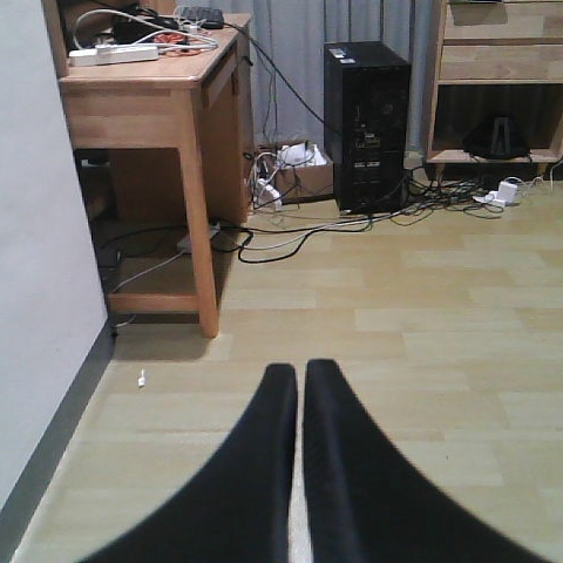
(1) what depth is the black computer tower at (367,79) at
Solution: Maybe 209.4 cm.
